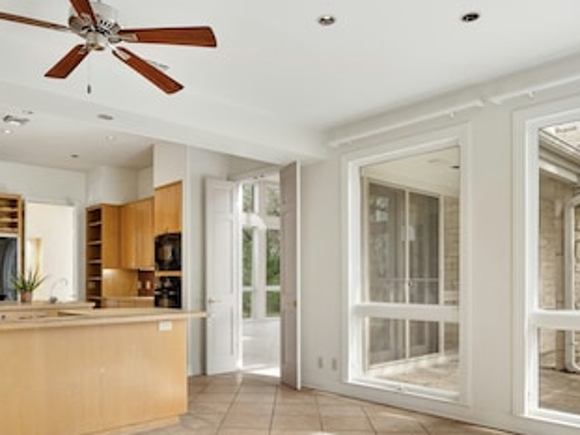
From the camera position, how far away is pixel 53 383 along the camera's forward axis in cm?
341

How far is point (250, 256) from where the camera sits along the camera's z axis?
11.2 m

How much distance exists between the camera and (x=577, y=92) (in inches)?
158

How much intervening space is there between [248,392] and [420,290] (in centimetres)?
209

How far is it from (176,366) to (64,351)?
1004mm

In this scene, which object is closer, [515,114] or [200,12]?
[200,12]

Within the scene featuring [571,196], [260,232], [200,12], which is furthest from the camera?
[260,232]

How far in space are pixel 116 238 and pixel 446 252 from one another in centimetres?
503

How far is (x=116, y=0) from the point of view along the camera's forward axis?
3.09 meters

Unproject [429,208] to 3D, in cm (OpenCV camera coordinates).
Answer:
(137, -5, 524)

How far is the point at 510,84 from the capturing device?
4.28m

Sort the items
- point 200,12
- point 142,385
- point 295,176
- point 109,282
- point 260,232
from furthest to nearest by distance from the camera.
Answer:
point 260,232, point 109,282, point 295,176, point 142,385, point 200,12

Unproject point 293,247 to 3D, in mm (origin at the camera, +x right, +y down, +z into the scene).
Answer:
(26, 379, 5919)

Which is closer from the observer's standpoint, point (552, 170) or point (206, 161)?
point (552, 170)

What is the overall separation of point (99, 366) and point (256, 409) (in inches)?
62.9

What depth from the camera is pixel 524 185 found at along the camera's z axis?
4.17m

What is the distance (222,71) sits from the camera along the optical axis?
13.4 feet

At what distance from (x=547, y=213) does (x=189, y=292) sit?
404 cm

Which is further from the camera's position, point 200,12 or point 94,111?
point 94,111

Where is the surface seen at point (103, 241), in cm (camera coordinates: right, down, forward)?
(-288, 41, 769)

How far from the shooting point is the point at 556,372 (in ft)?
16.1

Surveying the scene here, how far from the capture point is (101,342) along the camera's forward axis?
12.2ft

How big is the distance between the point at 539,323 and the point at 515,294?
284 millimetres
